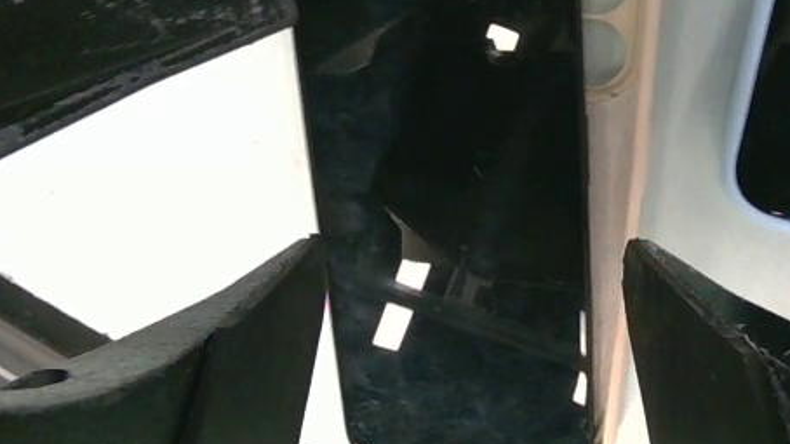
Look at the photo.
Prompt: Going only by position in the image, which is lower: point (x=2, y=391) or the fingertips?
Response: Point (x=2, y=391) is lower in the image.

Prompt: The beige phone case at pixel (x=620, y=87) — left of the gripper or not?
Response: No.

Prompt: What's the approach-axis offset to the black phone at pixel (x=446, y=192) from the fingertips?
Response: Estimated 2.6 centimeters.

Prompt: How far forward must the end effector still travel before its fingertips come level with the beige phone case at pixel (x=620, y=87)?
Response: About 4.3 centimeters, forward only.

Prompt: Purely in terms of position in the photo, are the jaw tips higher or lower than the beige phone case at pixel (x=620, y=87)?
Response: In the photo, the jaw tips appear lower than the beige phone case at pixel (x=620, y=87).

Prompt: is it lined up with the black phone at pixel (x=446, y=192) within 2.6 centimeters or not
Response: Yes.

